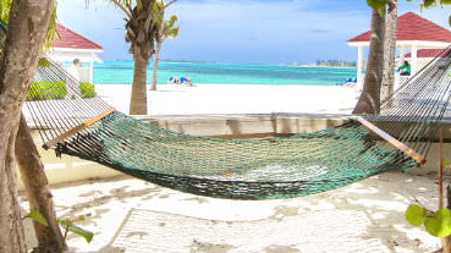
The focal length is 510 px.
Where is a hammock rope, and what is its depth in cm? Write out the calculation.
Location: (245, 157)
Edge pixels: (43, 138), (435, 135)
Size in pixels = √((435 − 43)² + (138 − 135)²) = 392 px
True size ≈ 241.7 cm
Distance from the camera = focal length × true size / size in pixels = 510 × 241.7 / 392 = 314.5 cm
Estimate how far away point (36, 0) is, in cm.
199.0
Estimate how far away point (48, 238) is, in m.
3.080
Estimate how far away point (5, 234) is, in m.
2.101
